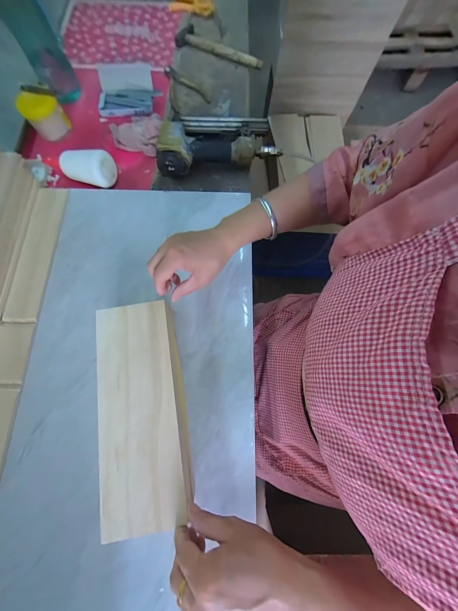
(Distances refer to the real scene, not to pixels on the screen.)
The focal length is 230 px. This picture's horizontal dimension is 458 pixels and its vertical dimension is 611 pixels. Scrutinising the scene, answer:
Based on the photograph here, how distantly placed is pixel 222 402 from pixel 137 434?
0.424 ft

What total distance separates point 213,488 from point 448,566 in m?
0.276

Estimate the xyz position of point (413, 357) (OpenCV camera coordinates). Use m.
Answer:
(0.114, 0.032, 0.140)

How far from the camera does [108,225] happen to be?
1.406ft

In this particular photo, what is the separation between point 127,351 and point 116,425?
0.095 m

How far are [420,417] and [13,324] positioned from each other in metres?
0.534

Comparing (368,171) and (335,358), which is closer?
(335,358)

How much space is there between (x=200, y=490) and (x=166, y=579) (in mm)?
112

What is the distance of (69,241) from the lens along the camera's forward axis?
1.403 ft

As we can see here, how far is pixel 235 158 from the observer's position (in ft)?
1.533

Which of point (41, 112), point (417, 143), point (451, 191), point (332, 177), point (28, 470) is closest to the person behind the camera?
point (451, 191)

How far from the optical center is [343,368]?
0.182m

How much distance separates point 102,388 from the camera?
1.004 feet

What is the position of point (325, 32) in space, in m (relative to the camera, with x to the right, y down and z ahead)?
(0.254, -0.719, 0.595)

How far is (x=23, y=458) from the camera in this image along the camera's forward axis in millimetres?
341

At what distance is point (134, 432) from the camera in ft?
0.968

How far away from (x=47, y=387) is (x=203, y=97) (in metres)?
0.710

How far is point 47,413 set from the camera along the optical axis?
1.170ft

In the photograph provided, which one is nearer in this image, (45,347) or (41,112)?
(45,347)

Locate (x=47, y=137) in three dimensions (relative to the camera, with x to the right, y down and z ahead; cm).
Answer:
(-41.0, -37.9, 51.0)

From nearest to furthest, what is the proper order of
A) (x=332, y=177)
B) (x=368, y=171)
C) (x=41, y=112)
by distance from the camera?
(x=368, y=171), (x=332, y=177), (x=41, y=112)

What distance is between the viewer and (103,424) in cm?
29.6

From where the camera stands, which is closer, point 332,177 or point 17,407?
point 332,177
